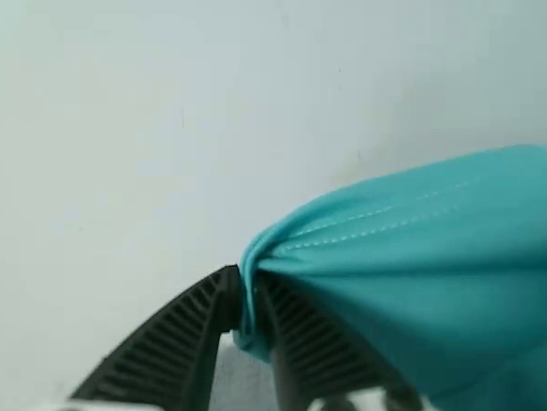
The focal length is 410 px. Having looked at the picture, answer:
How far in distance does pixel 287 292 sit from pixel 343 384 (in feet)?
0.127

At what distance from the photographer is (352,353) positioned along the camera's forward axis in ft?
0.298

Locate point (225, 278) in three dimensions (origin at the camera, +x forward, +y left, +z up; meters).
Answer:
(0.124, 0.014, -0.022)

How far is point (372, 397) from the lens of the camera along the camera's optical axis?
0.075 metres

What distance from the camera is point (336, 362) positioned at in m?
0.088

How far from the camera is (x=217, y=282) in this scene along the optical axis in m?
0.123

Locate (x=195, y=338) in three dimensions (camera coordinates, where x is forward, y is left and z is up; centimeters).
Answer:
(9.7, 1.8, -3.1)

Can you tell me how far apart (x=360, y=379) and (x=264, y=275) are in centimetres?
5.1

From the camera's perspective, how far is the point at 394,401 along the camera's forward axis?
0.074m

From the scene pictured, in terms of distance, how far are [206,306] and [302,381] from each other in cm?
3.6

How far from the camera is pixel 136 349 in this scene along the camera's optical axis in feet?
0.302

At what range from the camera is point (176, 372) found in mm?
86

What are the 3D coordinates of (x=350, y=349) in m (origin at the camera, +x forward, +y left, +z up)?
(0.092, -0.017, -0.032)

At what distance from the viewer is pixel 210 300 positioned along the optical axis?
0.371 feet

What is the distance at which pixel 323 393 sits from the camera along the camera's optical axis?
8.1 centimetres
